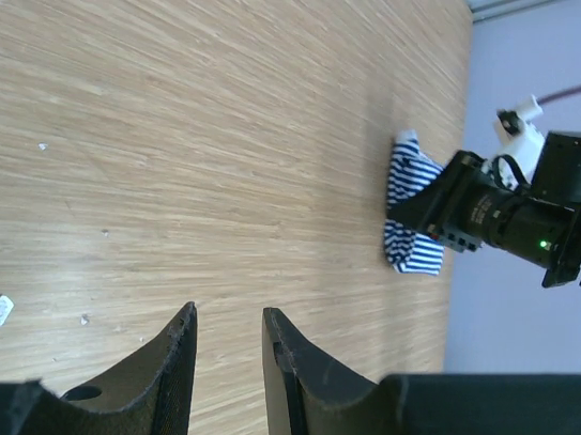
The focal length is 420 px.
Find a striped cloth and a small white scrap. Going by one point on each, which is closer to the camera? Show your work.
Striped cloth: at (412, 251), depth ≈ 55.2 cm
Small white scrap: at (2, 304), depth ≈ 21.8 cm
Depths: 21.8 < 55.2
Closer to the camera: small white scrap
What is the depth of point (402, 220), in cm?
50.4
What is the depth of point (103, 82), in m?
0.249
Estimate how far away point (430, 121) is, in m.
0.635
